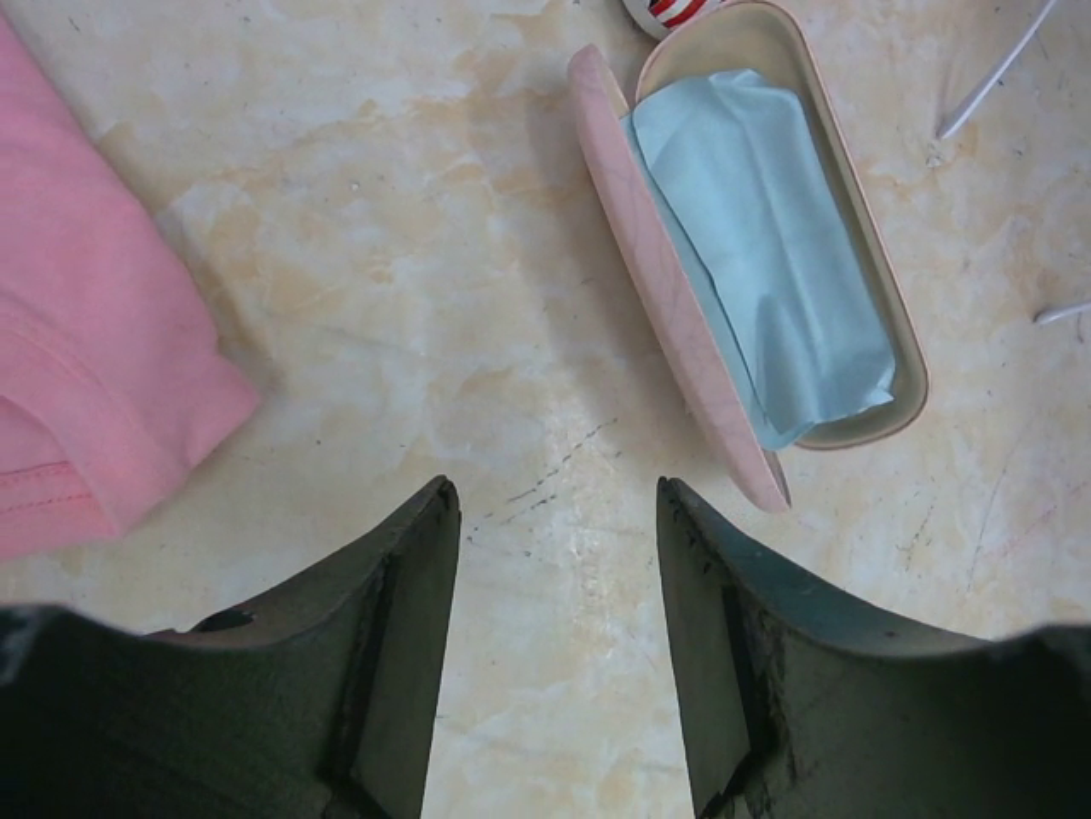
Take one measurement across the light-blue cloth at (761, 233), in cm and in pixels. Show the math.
Real size: about 13.0 cm
Endpoints: (695, 77), (840, 416)
Apparent size = sqrt((840 - 695)^2 + (416 - 77)^2) = 369 px
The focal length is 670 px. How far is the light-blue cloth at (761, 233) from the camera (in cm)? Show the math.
Depth = focal length * real size / apparent size = 670 * 13.0 / 369 = 23.6 cm
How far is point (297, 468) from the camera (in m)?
0.20
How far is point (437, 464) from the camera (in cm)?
21.9
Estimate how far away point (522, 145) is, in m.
0.23
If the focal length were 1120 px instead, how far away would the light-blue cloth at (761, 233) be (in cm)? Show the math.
Depth = focal length * real size / apparent size = 1120 * 13.0 / 369 = 39.5 cm
